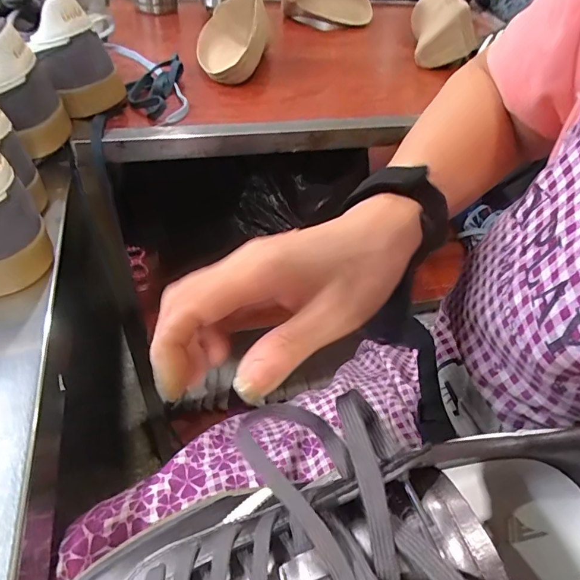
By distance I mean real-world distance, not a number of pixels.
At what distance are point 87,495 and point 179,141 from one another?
890 mm

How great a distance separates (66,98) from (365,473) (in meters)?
0.457

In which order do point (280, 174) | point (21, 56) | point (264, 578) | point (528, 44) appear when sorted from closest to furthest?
point (264, 578) → point (528, 44) → point (21, 56) → point (280, 174)

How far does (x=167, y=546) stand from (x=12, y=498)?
9.0cm

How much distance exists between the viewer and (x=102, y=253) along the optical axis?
0.524 metres

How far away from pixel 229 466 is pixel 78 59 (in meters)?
0.397

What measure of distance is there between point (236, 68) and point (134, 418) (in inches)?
33.03

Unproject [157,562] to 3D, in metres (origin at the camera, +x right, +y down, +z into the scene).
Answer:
(-0.057, 0.116, 0.187)

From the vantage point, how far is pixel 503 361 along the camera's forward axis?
22.5 cm

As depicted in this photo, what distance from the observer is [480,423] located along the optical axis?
0.268 metres

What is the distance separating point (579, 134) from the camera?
0.670 feet

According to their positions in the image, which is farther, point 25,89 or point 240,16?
point 240,16

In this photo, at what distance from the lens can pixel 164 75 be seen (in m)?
0.530

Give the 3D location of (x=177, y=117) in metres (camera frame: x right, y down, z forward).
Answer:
(-0.124, -0.190, 0.478)

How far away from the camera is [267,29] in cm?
56.2

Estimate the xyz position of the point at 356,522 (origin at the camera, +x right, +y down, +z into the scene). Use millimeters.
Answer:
(27, 95, 180)

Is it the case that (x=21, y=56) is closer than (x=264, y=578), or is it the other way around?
(x=264, y=578)

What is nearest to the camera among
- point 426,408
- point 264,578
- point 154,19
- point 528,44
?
point 264,578

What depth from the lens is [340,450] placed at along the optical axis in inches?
7.42

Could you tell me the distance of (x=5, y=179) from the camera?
28.1 cm

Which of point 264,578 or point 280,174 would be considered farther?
point 280,174

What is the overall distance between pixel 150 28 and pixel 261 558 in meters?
0.809

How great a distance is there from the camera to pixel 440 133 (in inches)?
12.01
